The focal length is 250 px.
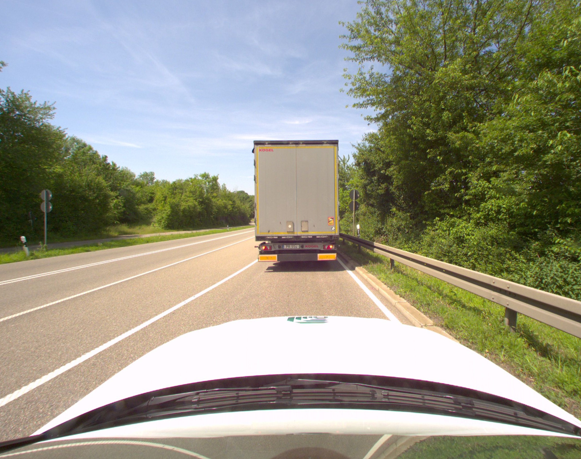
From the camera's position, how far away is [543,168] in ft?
14.5

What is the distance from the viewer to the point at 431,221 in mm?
9814

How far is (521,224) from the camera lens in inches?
224

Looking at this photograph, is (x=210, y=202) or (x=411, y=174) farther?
(x=210, y=202)

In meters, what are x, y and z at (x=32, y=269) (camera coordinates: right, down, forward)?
(-9.07, 1.38, 9.44)

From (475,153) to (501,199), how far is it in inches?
74.8

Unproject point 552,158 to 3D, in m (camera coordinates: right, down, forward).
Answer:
(4.49, -1.20, 4.01)

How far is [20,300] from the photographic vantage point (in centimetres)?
552

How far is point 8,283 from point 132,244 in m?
12.7

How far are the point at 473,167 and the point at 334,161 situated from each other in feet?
17.0

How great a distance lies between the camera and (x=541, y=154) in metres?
4.35

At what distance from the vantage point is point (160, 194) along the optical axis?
68340 millimetres

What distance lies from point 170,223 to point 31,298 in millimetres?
39518

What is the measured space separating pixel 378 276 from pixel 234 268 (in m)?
4.67

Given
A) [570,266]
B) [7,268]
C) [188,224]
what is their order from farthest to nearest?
[188,224] > [7,268] > [570,266]

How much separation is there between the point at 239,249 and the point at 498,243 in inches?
454

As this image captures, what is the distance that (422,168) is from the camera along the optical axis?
1059cm

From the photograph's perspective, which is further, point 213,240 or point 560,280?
point 213,240

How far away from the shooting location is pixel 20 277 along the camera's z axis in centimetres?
809

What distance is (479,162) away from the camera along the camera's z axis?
23.9ft

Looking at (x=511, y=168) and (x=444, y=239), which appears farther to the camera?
(x=444, y=239)

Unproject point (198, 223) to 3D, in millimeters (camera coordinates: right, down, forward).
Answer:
(-18804, -1359, 52804)

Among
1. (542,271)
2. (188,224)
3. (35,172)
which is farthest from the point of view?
(188,224)
